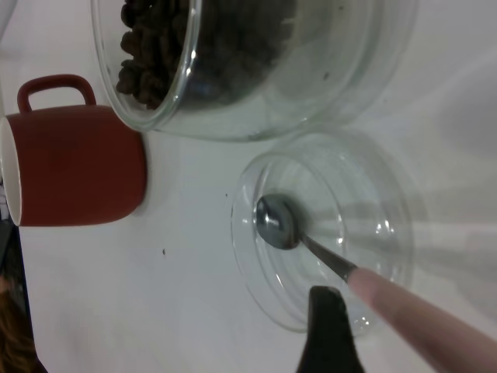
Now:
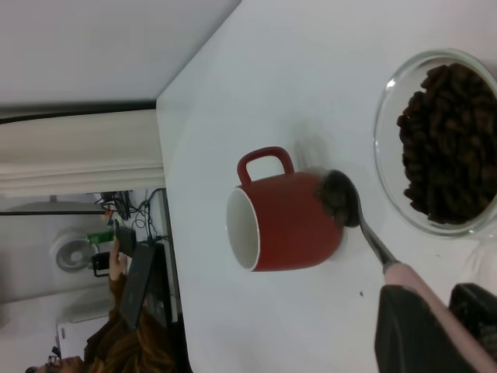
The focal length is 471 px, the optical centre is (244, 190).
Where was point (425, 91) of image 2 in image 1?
out of view
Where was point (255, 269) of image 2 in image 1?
[22, 224]
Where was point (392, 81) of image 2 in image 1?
out of view
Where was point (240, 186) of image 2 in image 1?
[8, 116]
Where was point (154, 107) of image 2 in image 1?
out of view
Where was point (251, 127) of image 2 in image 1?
[69, 62]
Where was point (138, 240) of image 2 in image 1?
[1, 217]
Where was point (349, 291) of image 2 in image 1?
[154, 250]
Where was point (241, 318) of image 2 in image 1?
[71, 293]
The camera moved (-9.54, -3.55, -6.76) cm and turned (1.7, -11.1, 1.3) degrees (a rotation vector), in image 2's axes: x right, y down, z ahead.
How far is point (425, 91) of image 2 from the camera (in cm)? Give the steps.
Same point in image 1: out of view, so can't triangulate
Estimated depth ≈ 25.0 cm
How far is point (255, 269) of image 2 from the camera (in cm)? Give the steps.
Same point in image 1: (22, 224)
Lens distortion: small
Corrected for the turn = (22, 224) rotated by (-1.7, 11.1, -1.3) degrees = (126, 239)
Shift in x = 126 - 255 = -129 px
Pixels from centre = 126 - 244 = -118 px
Depth = (focal length · move right - pixels from centre · move ahead) / shift = (471 · (-9.54) - (-118) · (-6.76)) / (-129) = (-4493.34 - 797.68) / (-129) = -5291.02 / (-129) = 41.0 cm
